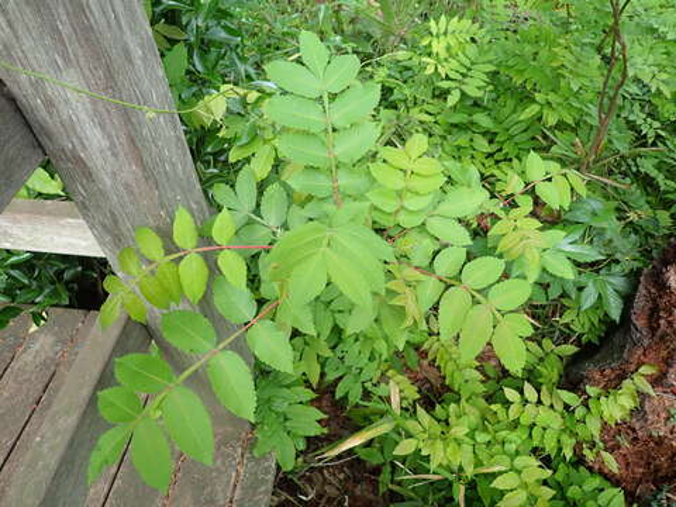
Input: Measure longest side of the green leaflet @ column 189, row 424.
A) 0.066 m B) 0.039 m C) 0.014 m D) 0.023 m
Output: A
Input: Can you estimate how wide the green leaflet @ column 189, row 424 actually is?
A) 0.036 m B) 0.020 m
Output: A
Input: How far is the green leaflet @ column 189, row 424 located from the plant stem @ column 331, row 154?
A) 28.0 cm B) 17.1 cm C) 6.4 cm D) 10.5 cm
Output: A
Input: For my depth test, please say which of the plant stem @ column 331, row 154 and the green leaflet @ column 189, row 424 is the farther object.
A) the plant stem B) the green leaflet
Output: A
